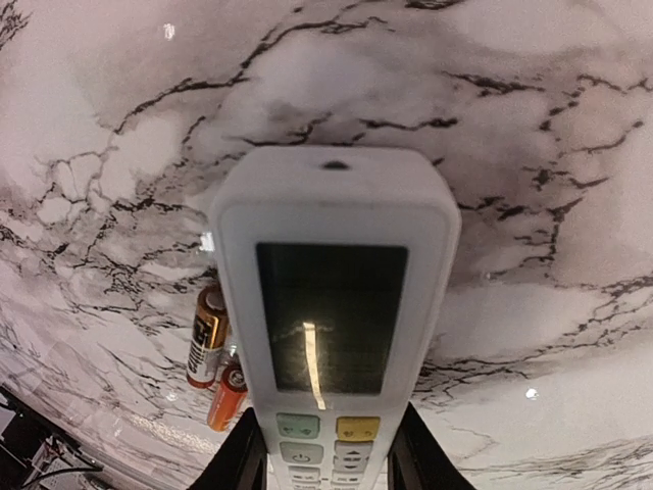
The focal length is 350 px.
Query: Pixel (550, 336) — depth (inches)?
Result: about 2.9 in
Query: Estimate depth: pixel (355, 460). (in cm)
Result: about 8.7 cm
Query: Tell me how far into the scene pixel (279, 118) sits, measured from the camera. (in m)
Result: about 0.062 m
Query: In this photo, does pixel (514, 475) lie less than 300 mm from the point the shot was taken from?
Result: yep
